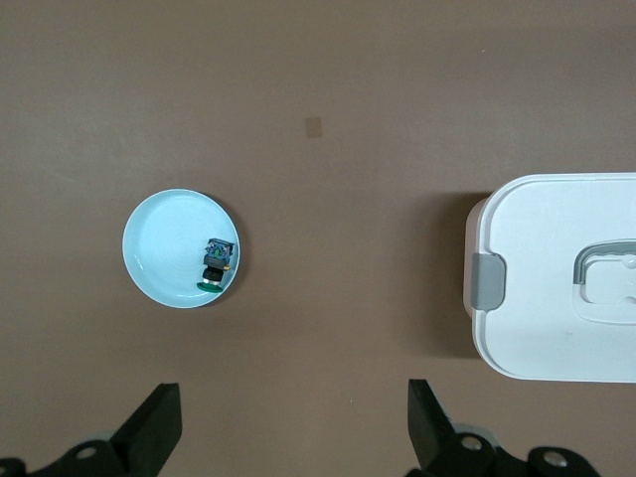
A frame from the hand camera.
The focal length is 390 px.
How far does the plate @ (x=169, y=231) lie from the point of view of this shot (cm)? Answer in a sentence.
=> In camera coordinates, the plate @ (x=169, y=231) has a depth of 60.4 cm.
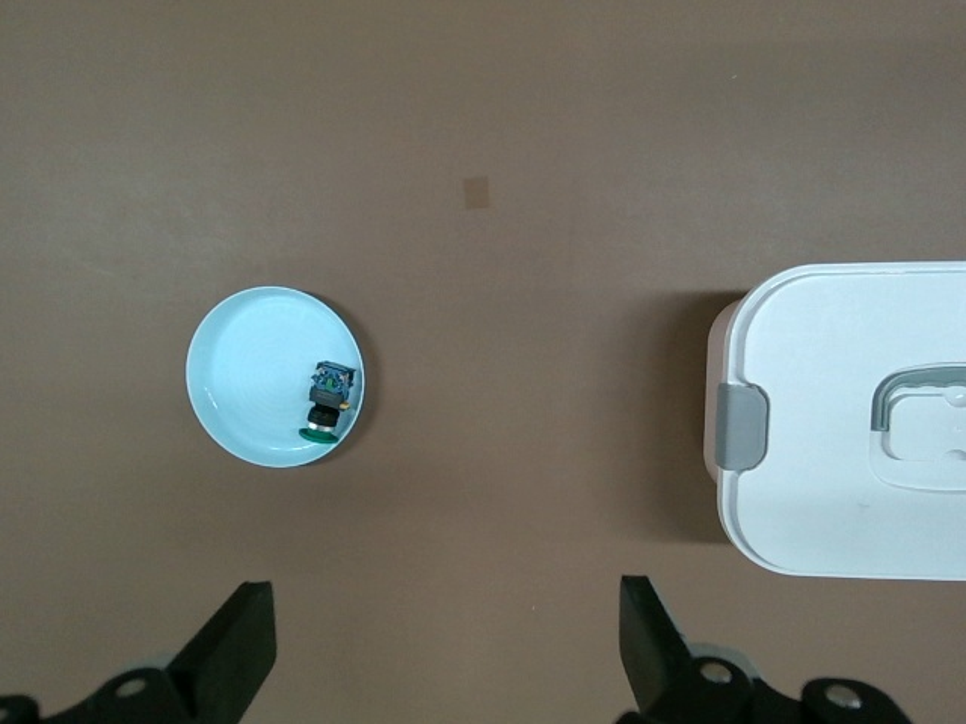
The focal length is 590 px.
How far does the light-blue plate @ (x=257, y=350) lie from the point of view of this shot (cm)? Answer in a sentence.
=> In camera coordinates, the light-blue plate @ (x=257, y=350) has a depth of 60.4 cm.
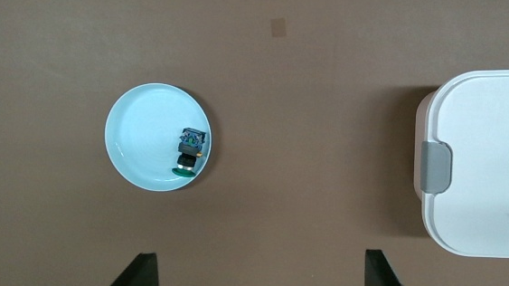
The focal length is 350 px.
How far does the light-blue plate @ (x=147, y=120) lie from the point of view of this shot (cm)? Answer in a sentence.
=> In camera coordinates, the light-blue plate @ (x=147, y=120) has a depth of 60.6 cm.
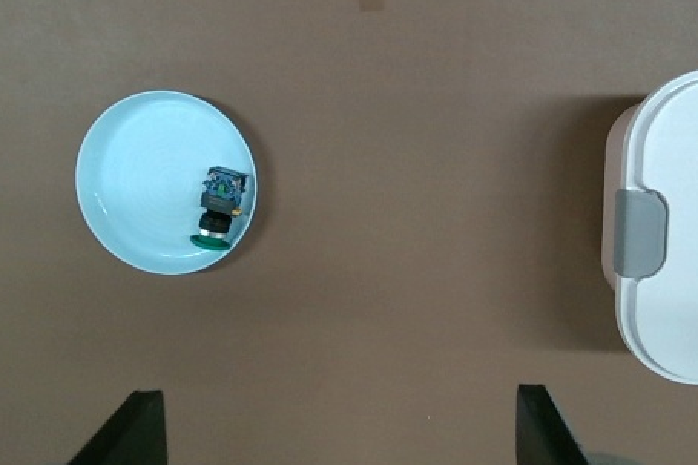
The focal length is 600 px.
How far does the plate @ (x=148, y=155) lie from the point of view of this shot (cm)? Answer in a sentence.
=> In camera coordinates, the plate @ (x=148, y=155) has a depth of 60.4 cm.
